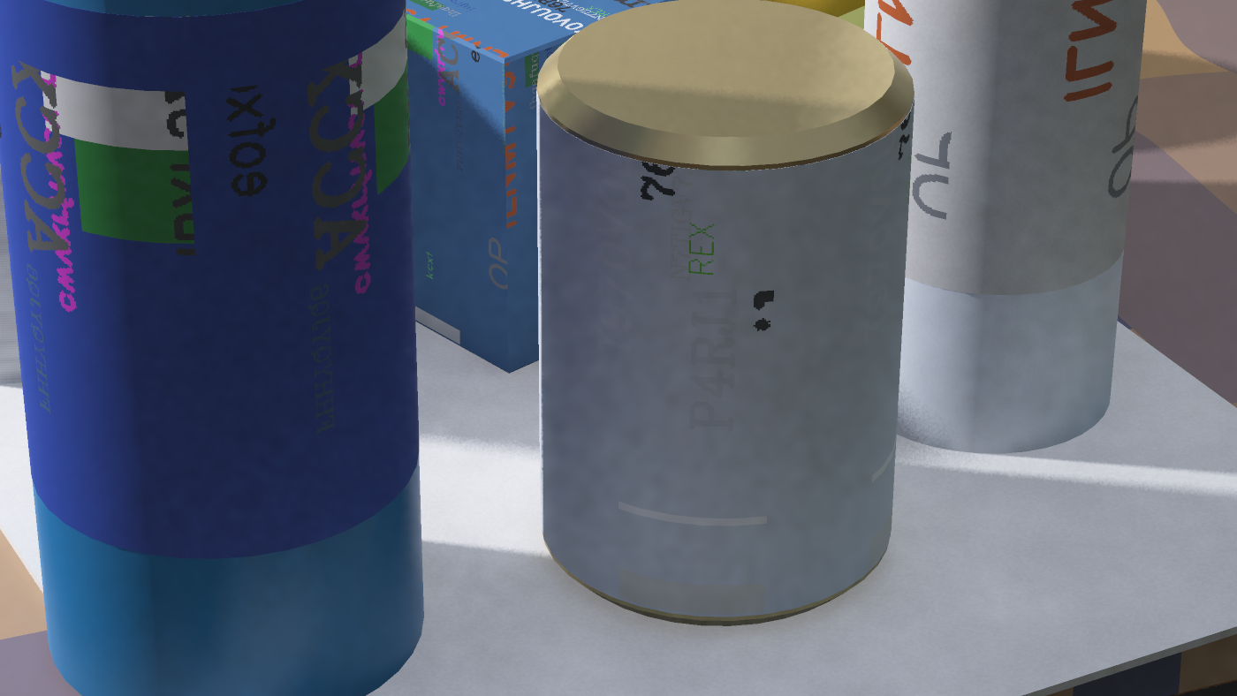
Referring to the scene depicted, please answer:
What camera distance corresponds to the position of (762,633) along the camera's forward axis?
2.145ft

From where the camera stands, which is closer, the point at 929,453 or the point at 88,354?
the point at 88,354

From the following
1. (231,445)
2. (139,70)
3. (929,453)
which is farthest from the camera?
(929,453)

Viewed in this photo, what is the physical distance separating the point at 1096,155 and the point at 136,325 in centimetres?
21.9

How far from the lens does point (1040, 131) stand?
0.68 m

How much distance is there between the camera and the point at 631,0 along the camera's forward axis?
0.74 metres

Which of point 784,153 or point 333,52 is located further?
point 784,153

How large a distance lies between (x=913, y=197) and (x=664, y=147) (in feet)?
0.34

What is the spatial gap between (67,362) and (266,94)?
6.9cm

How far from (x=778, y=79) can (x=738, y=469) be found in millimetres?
77

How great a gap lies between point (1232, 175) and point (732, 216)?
0.903 ft

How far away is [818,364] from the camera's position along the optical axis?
627 mm

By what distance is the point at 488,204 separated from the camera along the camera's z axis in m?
0.73

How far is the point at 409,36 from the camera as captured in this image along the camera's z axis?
0.73m

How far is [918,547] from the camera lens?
0.68 meters

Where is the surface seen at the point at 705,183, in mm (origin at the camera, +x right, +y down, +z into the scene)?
(16, -31, 603)

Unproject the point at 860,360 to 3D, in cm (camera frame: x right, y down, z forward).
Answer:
(4.7, 0.3, 63.4)

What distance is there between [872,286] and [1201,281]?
0.616ft

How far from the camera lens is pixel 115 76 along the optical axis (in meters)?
0.56

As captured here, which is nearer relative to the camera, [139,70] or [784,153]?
[139,70]

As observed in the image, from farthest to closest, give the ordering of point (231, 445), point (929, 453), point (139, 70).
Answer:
point (929, 453), point (231, 445), point (139, 70)

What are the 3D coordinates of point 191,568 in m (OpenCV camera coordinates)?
(-0.080, 0.041, 0.605)

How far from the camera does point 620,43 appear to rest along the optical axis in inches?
25.18
